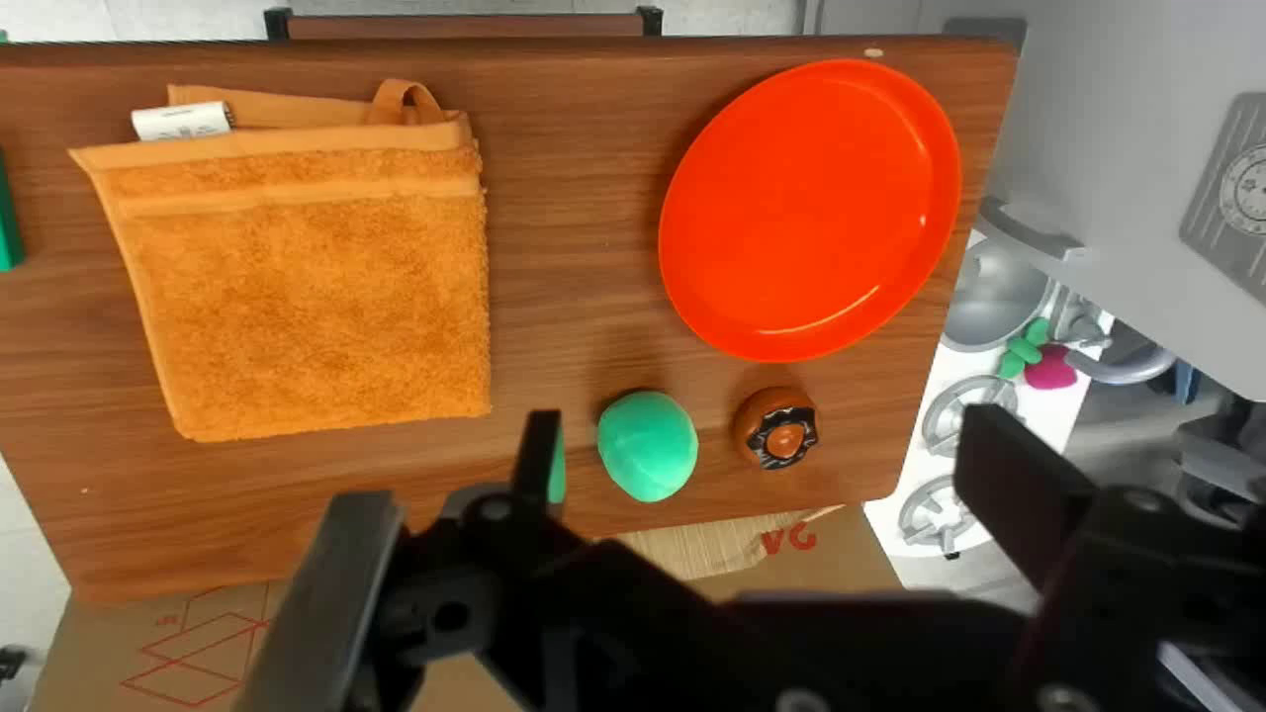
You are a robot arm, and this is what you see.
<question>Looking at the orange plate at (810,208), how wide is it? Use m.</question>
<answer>0.188 m</answer>
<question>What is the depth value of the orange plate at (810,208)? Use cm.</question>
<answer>43.9 cm</answer>
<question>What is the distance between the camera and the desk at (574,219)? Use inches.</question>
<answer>16.2 in</answer>
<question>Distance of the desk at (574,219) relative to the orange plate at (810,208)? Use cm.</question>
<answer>14.4 cm</answer>
